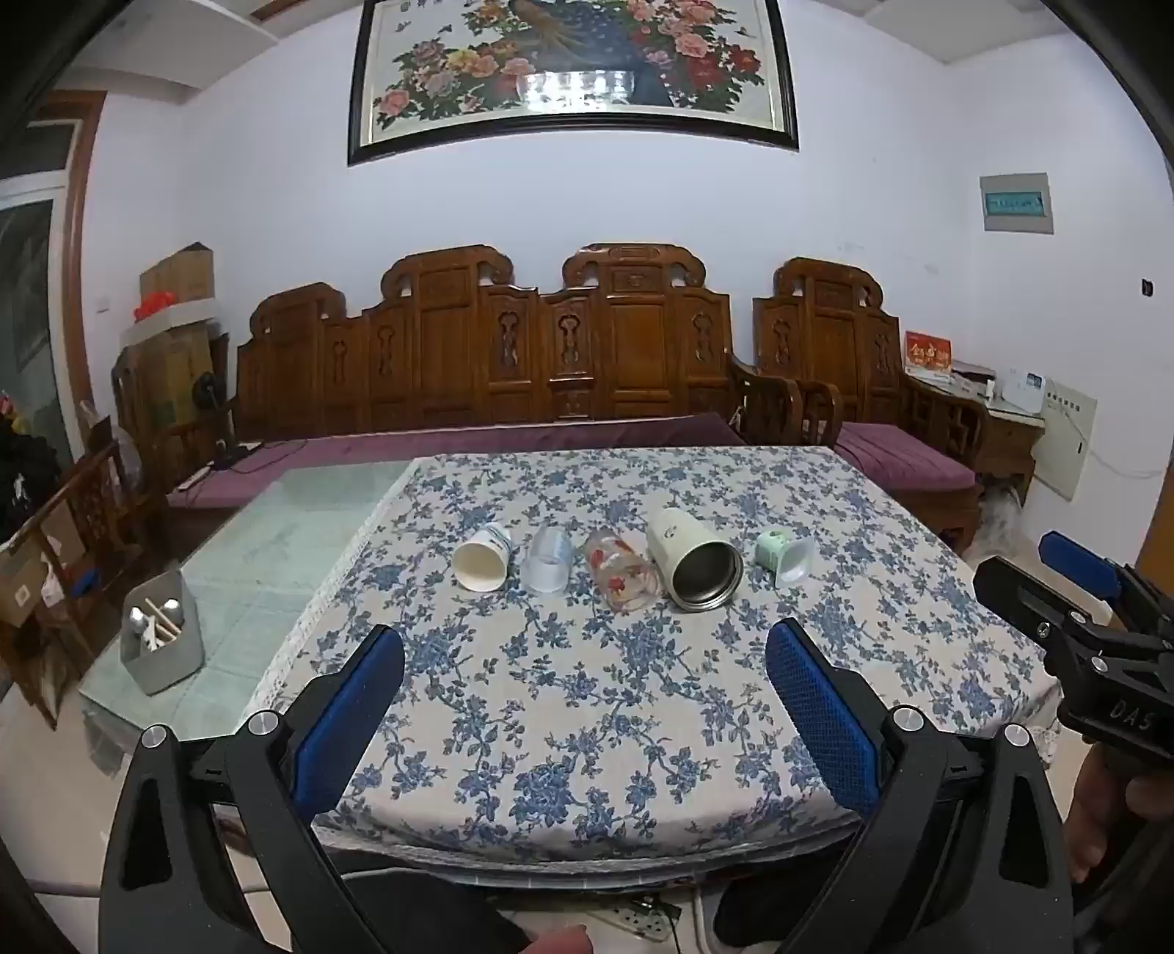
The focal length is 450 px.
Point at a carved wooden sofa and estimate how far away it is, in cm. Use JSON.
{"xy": [514, 353], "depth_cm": 156.9}
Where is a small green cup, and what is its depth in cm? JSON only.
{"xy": [786, 558], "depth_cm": 53.1}
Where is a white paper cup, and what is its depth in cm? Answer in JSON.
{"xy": [483, 560], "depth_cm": 54.2}
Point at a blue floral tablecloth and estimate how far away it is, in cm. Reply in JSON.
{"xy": [588, 705], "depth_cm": 39.2}
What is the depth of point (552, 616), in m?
0.509
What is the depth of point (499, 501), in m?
0.782
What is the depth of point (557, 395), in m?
1.598
